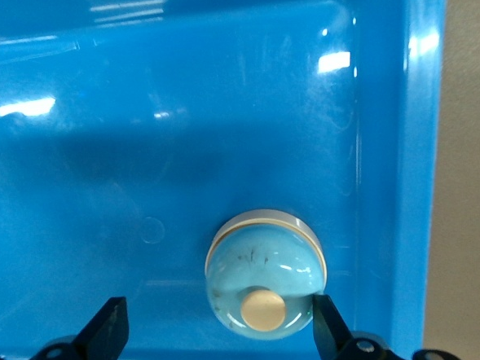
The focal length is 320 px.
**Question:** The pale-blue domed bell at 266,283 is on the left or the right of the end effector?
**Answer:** right

